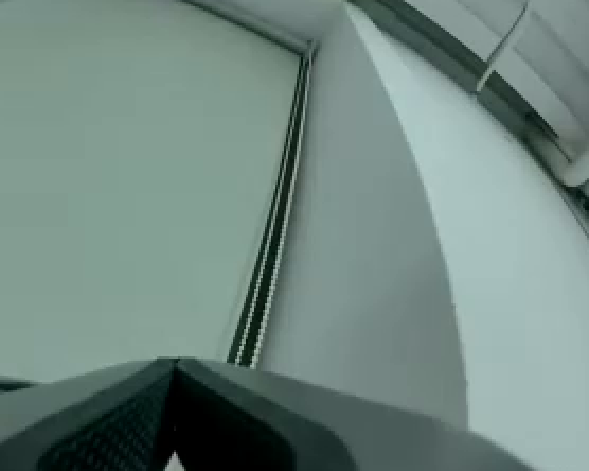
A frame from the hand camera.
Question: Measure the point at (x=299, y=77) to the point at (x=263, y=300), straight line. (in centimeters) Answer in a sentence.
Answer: The actual distance between the point at (x=299, y=77) and the point at (x=263, y=300) is close to 72.1 cm.

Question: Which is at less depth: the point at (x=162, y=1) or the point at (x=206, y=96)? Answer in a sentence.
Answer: Between the point at (x=162, y=1) and the point at (x=206, y=96), the one closer to the camera is the point at (x=206, y=96).

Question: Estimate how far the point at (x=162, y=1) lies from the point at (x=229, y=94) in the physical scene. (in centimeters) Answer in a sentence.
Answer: The vector from the point at (x=229, y=94) to the point at (x=162, y=1) has a length of 54.9 cm.

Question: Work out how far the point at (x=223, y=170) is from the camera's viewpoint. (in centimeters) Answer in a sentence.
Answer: Along the camera's viewing axis, the point at (x=223, y=170) is 48.7 cm out.

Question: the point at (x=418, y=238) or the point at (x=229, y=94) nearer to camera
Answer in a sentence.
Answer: Looking at the point at (x=418, y=238) and the point at (x=229, y=94), the camera sits closer to the point at (x=418, y=238).

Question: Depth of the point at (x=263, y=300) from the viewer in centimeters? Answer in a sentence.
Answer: Seen from the camera, the point at (x=263, y=300) lies at a depth of 38.8 cm.

